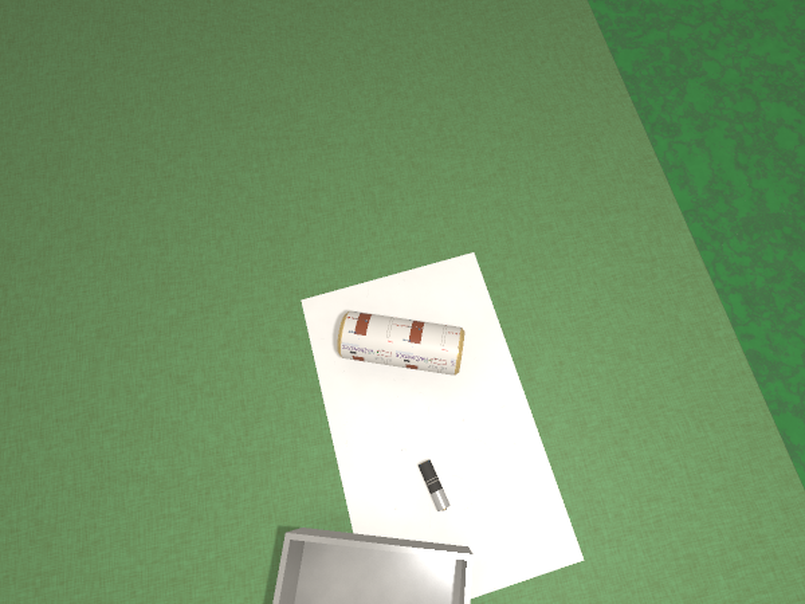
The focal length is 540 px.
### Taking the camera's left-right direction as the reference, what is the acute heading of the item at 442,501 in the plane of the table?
66 degrees

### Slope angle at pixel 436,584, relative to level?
0 degrees

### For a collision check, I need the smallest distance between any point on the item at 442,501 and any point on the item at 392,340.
9.1 cm

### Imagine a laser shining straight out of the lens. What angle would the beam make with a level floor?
71 degrees

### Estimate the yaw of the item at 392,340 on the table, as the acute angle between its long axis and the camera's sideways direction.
10 degrees

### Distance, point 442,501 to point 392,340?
17.1 cm

